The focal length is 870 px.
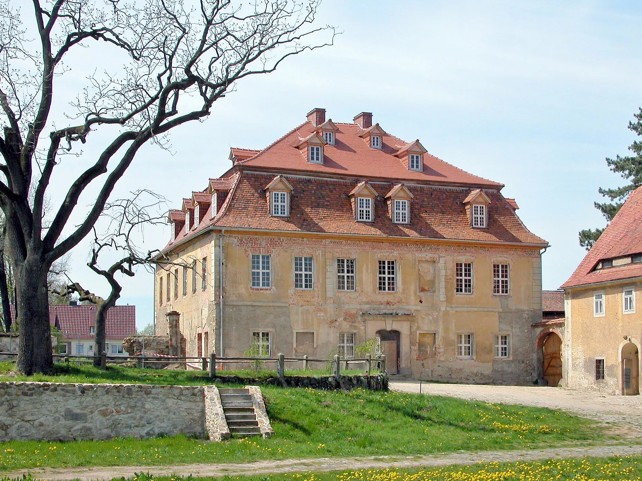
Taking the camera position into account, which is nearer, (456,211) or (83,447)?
(83,447)

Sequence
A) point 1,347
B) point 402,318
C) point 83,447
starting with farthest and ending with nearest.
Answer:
1. point 402,318
2. point 1,347
3. point 83,447

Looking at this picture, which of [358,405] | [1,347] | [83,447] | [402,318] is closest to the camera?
[83,447]

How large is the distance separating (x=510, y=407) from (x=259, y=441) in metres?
9.00

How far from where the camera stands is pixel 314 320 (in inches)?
1442

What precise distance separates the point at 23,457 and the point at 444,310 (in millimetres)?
24116

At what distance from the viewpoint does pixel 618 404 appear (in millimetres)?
29796

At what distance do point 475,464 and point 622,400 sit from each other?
15.4 meters

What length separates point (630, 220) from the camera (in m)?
36.1

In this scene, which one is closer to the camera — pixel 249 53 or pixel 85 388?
pixel 85 388

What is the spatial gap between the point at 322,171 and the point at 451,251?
6829 mm

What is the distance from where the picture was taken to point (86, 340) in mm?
70681

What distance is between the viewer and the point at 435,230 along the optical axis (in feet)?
127

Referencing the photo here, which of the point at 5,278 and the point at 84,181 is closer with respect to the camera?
the point at 84,181

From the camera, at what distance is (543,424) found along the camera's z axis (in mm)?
23473

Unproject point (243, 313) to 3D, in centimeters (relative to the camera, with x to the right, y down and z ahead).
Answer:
(-317, 300, 3561)

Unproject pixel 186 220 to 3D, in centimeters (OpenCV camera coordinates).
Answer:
(-650, -95, 4218)

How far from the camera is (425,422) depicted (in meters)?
23.2

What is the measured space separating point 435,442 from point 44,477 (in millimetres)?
9247

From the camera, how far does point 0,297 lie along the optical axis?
4958 cm

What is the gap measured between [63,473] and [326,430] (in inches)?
288

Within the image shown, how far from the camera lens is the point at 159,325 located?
4636cm

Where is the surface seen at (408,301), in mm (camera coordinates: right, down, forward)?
(3832, 2661, 38174)
